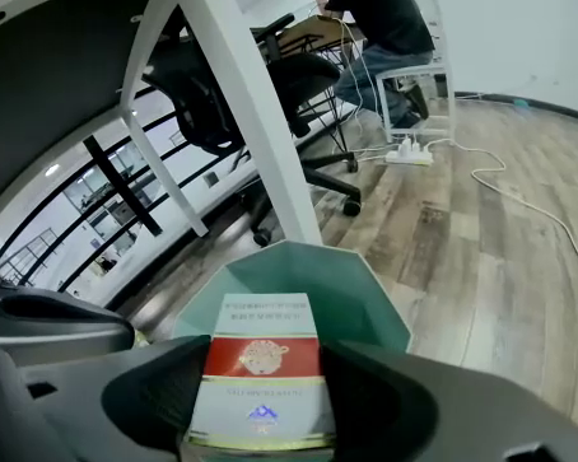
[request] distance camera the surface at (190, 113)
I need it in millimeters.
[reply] Approximately 527 millimeters
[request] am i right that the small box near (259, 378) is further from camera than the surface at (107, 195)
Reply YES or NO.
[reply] NO
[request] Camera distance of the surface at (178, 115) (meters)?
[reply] Approximately 0.537 meters
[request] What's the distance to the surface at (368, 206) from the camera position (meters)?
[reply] Approximately 0.682 meters
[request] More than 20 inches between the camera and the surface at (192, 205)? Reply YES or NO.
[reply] YES
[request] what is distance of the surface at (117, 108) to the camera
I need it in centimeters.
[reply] Approximately 49.6 centimeters
